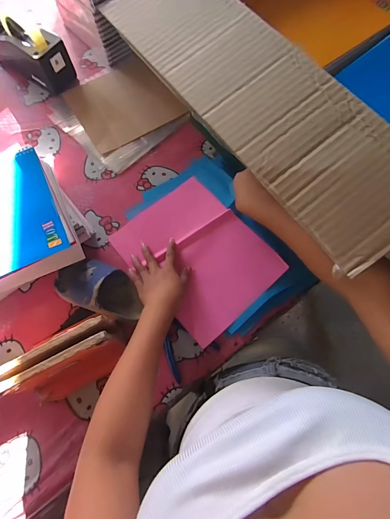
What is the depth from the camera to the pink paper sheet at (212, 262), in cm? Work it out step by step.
Edges: (149, 207), (243, 311)
Real size across the view ≈ 26.2 cm
Size in the image = √((243 − 149)² + (311 − 207)²) = 140 px
Focal length ≈ 300 px
Distance = focal length × real size ÷ size in the image = 300 × 26.2 ÷ 140 = 56.1 cm
